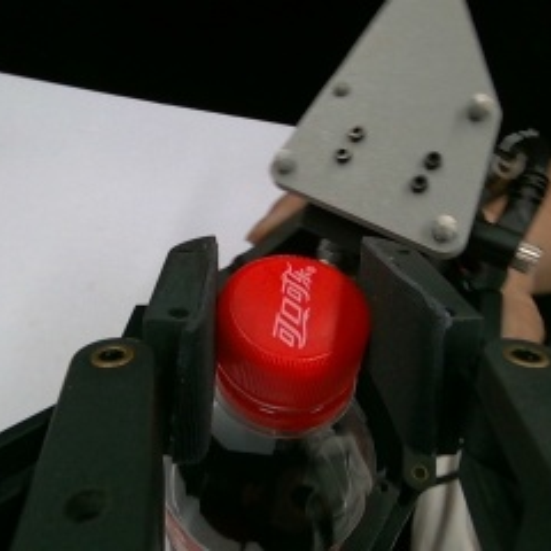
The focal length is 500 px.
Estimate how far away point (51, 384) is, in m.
0.305
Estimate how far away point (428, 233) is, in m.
0.122
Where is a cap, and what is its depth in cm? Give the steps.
Location: (290, 329)
Edges: (292, 255), (292, 435)
Size in the image = 435 - 255 = 180 px
Physical size: about 3.7 cm
Distance = focal length * physical size / size in the image = 500 * 3.7 / 180 = 10.3 cm
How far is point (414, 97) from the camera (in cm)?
13.1
